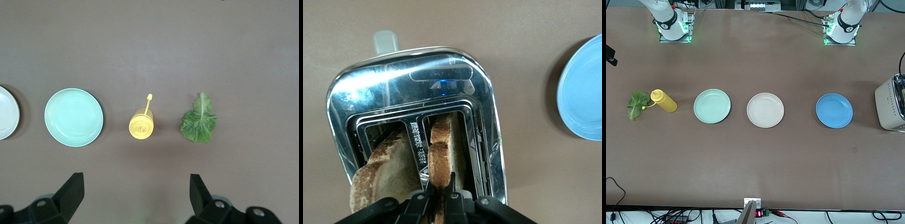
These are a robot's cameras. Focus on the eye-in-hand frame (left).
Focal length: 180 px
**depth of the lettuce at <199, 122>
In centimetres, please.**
It's about 59.7 centimetres away.

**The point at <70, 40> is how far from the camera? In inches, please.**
Its depth is about 23.2 inches.

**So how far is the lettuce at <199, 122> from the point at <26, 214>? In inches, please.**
21.6 inches or so.

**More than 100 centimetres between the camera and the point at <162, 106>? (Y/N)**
N

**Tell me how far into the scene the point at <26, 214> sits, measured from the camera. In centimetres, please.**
10.0 centimetres.

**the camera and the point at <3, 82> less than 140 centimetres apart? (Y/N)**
Y

